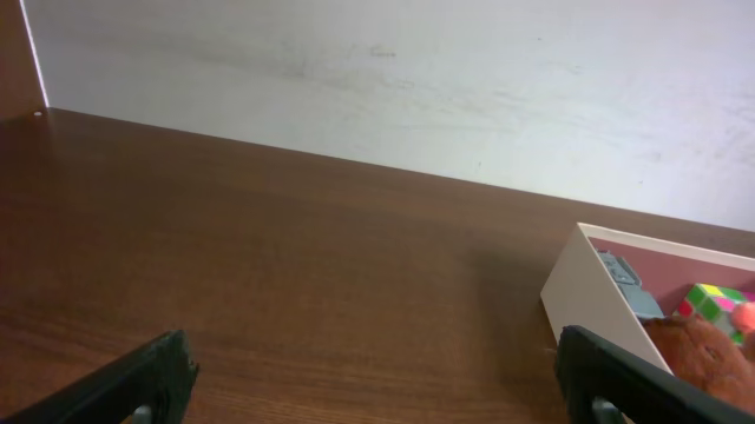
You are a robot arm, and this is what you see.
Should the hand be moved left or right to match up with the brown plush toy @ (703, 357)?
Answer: right
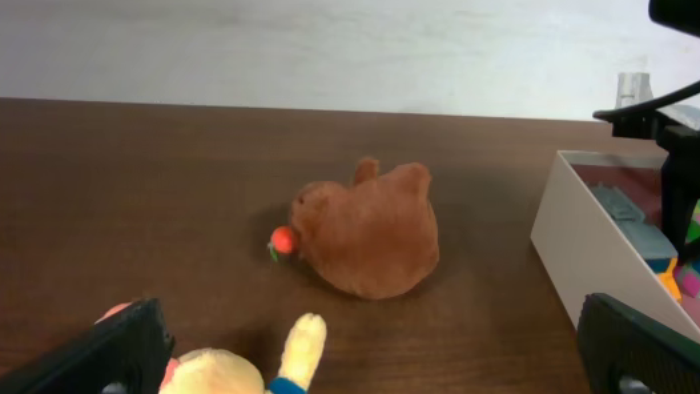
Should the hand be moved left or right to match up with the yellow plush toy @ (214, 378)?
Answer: left
